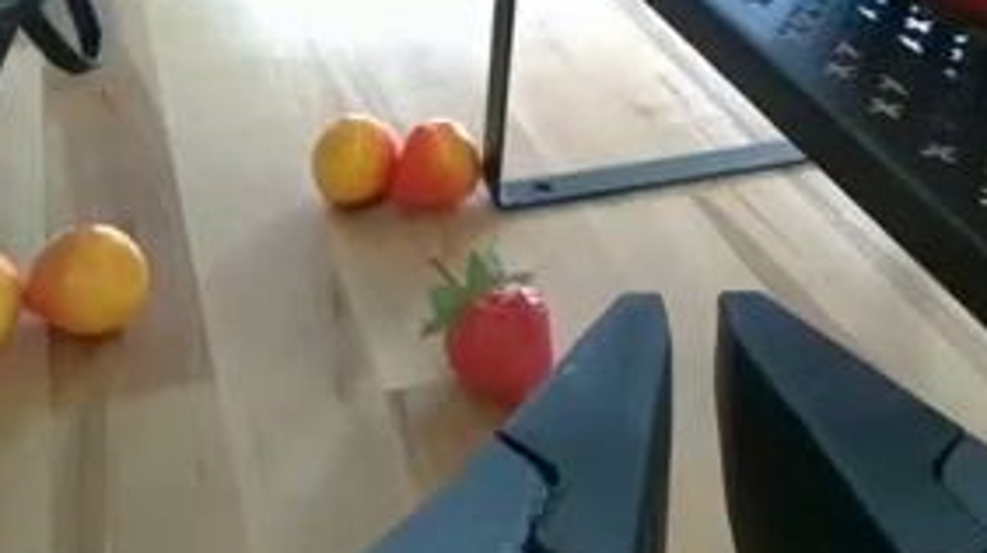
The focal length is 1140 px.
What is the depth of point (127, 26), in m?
0.512
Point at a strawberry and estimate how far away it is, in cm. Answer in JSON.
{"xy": [488, 309], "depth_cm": 31.9}
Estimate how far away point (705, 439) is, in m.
0.317
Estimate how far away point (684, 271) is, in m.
0.385
